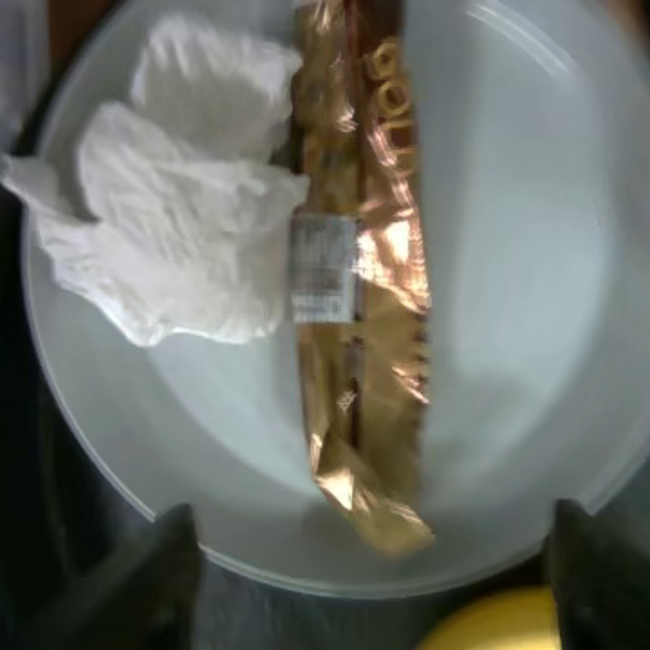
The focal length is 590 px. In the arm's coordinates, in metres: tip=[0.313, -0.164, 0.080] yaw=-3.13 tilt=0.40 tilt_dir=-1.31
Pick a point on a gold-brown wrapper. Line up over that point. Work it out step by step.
Gold-brown wrapper: pixel (363, 354)
Spot straight below the gripper: (402, 430)
Offset right in the picture ≈ -0.012 m
Offset up in the picture ≈ 0.021 m
Picture right, in the arm's axes = (cos(yaw), sin(yaw)) = (cos(-3.13), sin(-3.13)) = (-1.000, -0.012)
Picture up, in the arm's axes = (-sin(yaw), cos(yaw)) = (0.012, -1.000)
Move = offset right × picture right + offset up × picture up = -0.012 × (-1.000, -0.012) + 0.021 × (0.012, -1.000) = (0.012, -0.021) m
New position = tip + move = (0.313, -0.164) + (0.012, -0.021) = (0.325, -0.185) m
Length of the move = √(0.012² + (-0.021)²) = 0.024 m
Already lined up (within 0.02 m)? 0.024 ≥ 0.02, so no
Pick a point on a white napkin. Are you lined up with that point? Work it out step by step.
White napkin: pixel (174, 262)
Spot straight below the gripper: (402, 430)
Offset right in the picture ≈ -0.050 m
Offset up in the picture ≈ 0.046 m
Picture right, in the arm's axes = (cos(yaw), sin(yaw)) = (cos(-3.13), sin(-3.13)) = (-1.000, -0.012)
Picture up, in the arm's axes = (-sin(yaw), cos(yaw)) = (0.012, -1.000)
Move = offset right × picture right + offset up × picture up = -0.050 × (-1.000, -0.012) + 0.046 × (0.012, -1.000) = (0.051, -0.045) m
New position = tip + move = (0.313, -0.164) + (0.051, -0.045) = (0.364, -0.209) m
Length of the move = √(0.051² + (-0.045)²) = 0.068 m
Lined up (within 0.02 m)? 0.068 ≥ 0.02, so no
